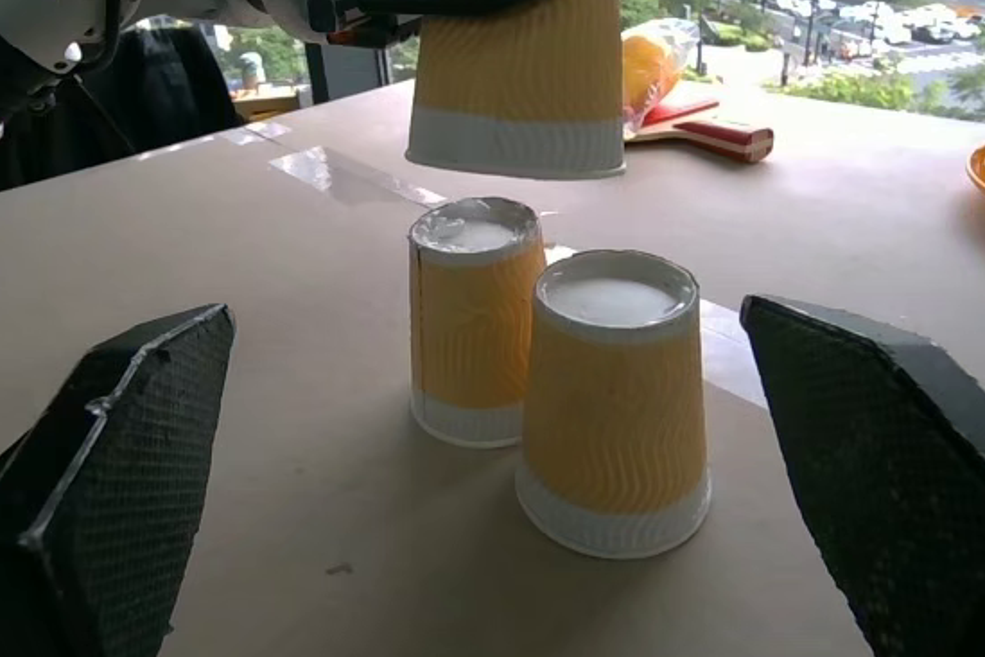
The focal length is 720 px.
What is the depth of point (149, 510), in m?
0.07
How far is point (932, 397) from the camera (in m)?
0.07
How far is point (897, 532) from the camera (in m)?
0.07
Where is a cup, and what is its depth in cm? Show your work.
Location: (614, 483)
Edge pixels: (613, 252), (613, 557)
Size in pixels = 557 - 252 = 305 px
Physical size ≈ 10.2 cm
Distance from the camera = focal length * physical size / size in pixels = 720 * 10.2 / 305 = 24.1 cm
